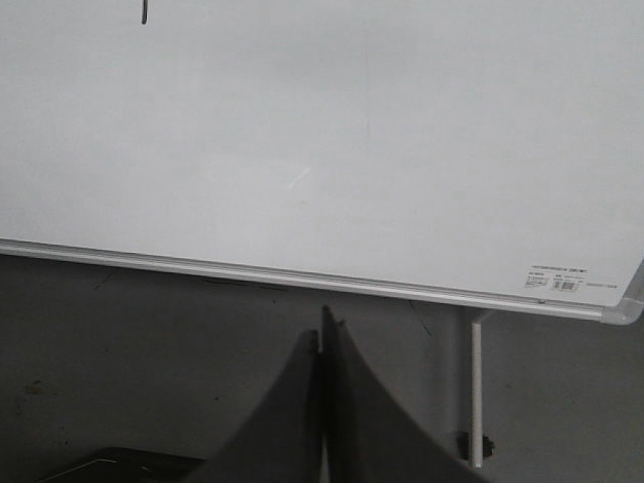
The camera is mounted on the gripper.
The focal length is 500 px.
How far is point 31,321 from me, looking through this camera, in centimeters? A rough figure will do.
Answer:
115 cm
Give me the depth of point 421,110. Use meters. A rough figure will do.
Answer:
0.37 m
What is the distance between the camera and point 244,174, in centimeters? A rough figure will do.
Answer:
41 cm
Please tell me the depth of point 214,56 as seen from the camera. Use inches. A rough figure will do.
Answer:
14 in
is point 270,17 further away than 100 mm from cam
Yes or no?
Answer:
yes
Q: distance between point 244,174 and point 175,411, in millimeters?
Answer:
821 mm
